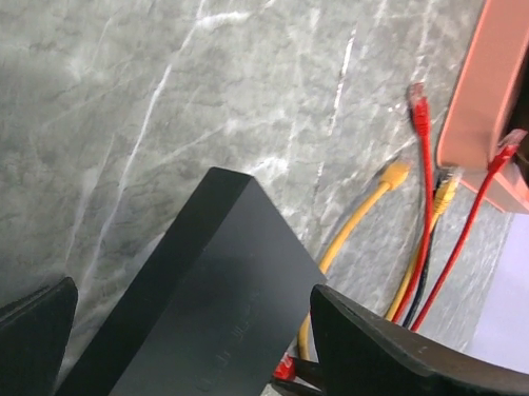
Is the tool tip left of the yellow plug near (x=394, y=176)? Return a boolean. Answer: True
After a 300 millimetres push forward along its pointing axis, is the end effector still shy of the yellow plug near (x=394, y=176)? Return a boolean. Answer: False
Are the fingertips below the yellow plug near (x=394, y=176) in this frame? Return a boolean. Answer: True
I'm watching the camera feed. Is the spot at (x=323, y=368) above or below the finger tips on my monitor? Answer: Below
